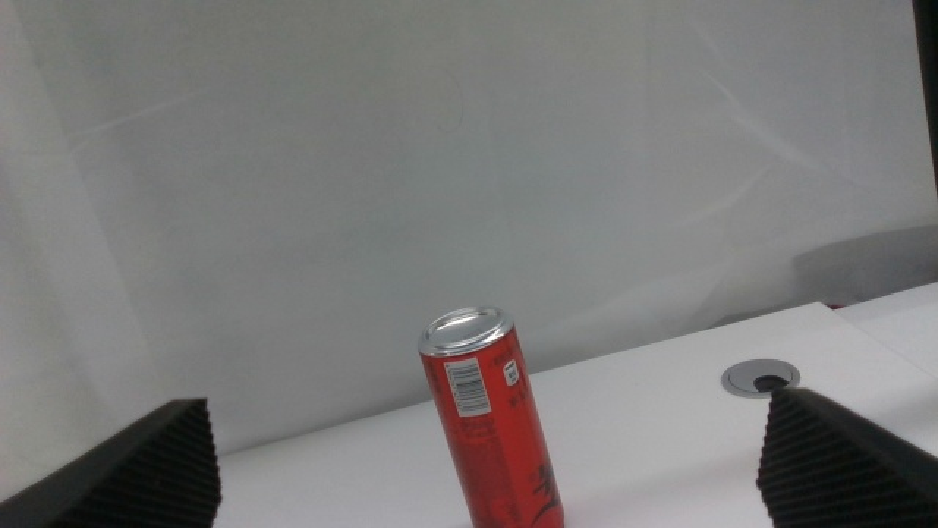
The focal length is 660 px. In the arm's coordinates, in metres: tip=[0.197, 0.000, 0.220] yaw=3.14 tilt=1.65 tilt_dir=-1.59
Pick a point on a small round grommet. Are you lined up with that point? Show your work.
Small round grommet: at (759, 377)
Spot straight below the gripper: below the image
Error right in the image ≈ 0.168 m
Error up in the image ≈ 0.354 m
Image right, in the arm's axes = (cos(yaw), sin(yaw)) = (cos(3.14), sin(3.14)) = (-1.000, 0.002)
Image up, in the arm's axes = (-sin(yaw), cos(yaw)) = (-0.002, -1.000)
Move = error right × image right + error up × image up = 0.168 × (-1.000, 0.002) + 0.354 × (-0.002, -1.000) = (-0.169, -0.354) m
Goal = tip + move = (0.197, 0.000) + (-0.169, -0.354) = (0.028, -0.354) m
Distance to move = √((-0.169)² + (-0.354)²) = 0.392 m
Lined up (within 0.02 m)? 0.392 ≥ 0.02, so no
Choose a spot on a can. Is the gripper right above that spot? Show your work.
Can: at (491, 418)
Spot straight below the gripper: below the image
Error right in the image ≈ -0.019 m
Error up in the image ≈ 0.206 m
Image right, in the arm's axes = (cos(yaw), sin(yaw)) = (cos(3.14), sin(3.14)) = (-1.000, 0.002)
Image up, in the arm's axes = (-sin(yaw), cos(yaw)) = (-0.002, -1.000)
Move = error right × image right + error up × image up = -0.019 × (-1.000, 0.002) + 0.206 × (-0.002, -1.000) = (0.019, -0.206) m
Goal = tip + move = (0.197, 0.000) + (0.019, -0.206) = (0.216, -0.206) m
Distance to move = √(0.019² + (-0.206)²) = 0.207 m
Lined up (within 0.02 m)? 0.207 ≥ 0.02, so no
